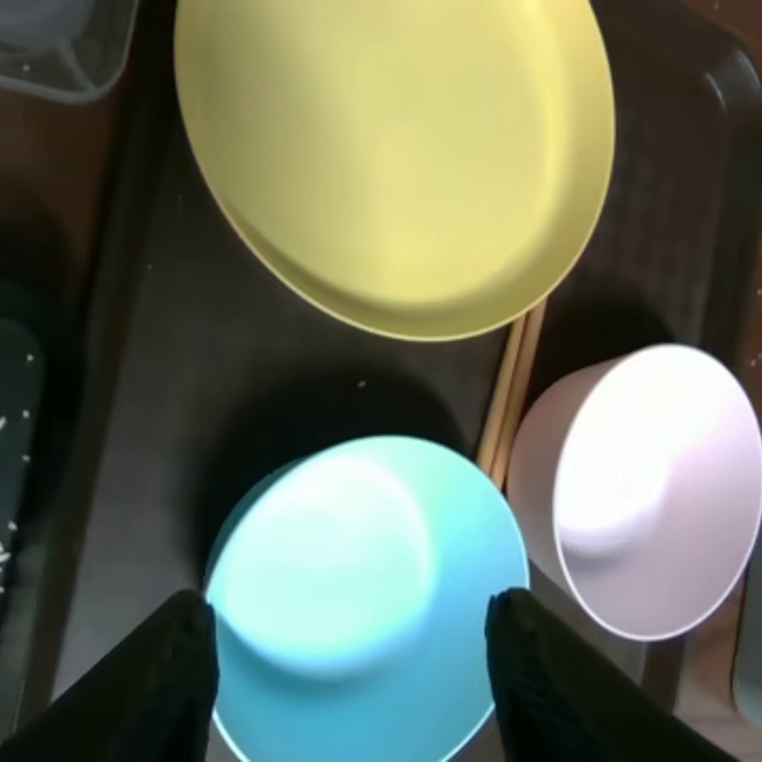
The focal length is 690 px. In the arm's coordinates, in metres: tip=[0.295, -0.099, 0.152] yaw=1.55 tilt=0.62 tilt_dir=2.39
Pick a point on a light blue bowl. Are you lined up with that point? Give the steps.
Light blue bowl: at (371, 542)
Spot straight below the gripper: (147, 473)
Gap right in the picture ~ 0.087 m
Gap up in the picture ~ -0.032 m
Picture right, in the arm's axes = (cos(yaw), sin(yaw)) = (cos(1.55), sin(1.55)) = (0.021, 1.000)
Picture up, in the arm's axes = (-sin(yaw), cos(yaw)) = (-1.000, 0.021)
Move = gap right * picture right + gap up * picture up = 0.087 * (0.021, 1.000) + (-0.032) * (-1.000, 0.021) = (0.034, 0.086) m
New position = tip + move = (0.295, -0.099) + (0.034, 0.086) = (0.329, -0.013) m
Distance to move = sqrt(0.034**2 + 0.086**2) = 0.092 m
Lined up (within 0.02 m)? 0.092 >= 0.02, so no
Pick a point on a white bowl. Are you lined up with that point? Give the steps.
White bowl: at (640, 443)
Spot straight below the gripper: (147, 473)
Gap right in the picture ~ 0.224 m
Gap up in the picture ~ 0.004 m
Picture right, in the arm's axes = (cos(yaw), sin(yaw)) = (cos(1.55), sin(1.55)) = (0.021, 1.000)
Picture up, in the arm's axes = (-sin(yaw), cos(yaw)) = (-1.000, 0.021)
Move = gap right * picture right + gap up * picture up = 0.224 * (0.021, 1.000) + 0.004 * (-1.000, 0.021) = (0.001, 0.224) m
New position = tip + move = (0.295, -0.099) + (0.001, 0.224) = (0.296, 0.125) m
Distance to move = sqrt(0.001**2 + 0.224**2) = 0.224 m
Lined up (within 0.02 m)? 0.224 >= 0.02, so no
